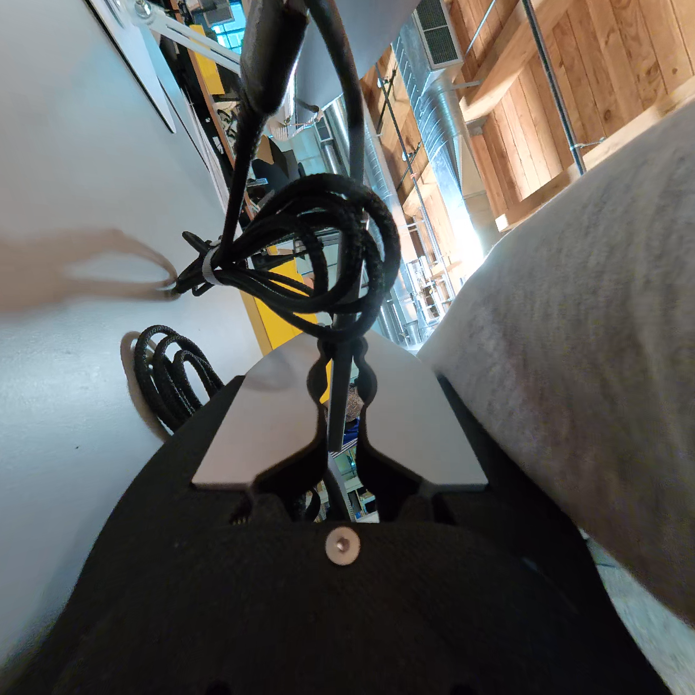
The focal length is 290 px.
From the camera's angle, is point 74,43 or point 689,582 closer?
point 689,582

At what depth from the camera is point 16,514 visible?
2.45 inches

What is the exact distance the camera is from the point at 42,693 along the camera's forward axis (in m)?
0.04

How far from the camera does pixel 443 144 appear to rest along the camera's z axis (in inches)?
107.70

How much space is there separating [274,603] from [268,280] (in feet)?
0.29

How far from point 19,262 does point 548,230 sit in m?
0.15

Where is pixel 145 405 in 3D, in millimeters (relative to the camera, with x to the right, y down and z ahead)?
(-82, 24, 119)

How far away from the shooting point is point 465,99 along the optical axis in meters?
2.94

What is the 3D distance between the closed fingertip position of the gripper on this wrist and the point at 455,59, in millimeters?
3599

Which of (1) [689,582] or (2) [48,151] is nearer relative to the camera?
(1) [689,582]

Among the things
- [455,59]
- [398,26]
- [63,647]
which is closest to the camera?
[63,647]

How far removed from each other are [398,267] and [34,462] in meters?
0.11

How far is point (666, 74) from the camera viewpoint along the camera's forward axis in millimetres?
1838

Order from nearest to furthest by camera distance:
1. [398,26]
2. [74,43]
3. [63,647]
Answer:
1. [63,647]
2. [74,43]
3. [398,26]

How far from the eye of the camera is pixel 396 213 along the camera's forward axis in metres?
4.98

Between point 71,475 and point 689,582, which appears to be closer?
point 689,582

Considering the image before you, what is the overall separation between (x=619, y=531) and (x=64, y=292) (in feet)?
0.53

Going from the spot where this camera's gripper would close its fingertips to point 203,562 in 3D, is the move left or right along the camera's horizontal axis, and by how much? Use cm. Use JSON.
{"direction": "left", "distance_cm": 2.2}

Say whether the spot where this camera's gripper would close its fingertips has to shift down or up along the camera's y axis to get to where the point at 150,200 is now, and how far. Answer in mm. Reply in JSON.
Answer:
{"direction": "up", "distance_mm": 94}

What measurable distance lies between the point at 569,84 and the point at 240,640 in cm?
364.1

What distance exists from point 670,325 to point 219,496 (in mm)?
89

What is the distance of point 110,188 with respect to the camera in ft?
0.50

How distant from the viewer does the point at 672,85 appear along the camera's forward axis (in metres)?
1.83

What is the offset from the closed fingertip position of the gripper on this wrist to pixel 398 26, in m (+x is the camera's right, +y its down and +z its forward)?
(0.078, -0.469, 0.291)

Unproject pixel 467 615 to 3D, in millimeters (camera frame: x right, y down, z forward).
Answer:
(18, 39, 42)

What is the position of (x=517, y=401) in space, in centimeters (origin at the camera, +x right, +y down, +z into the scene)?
(4.3, 1.4, 7.3)

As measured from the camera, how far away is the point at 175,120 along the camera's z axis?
1.350 feet
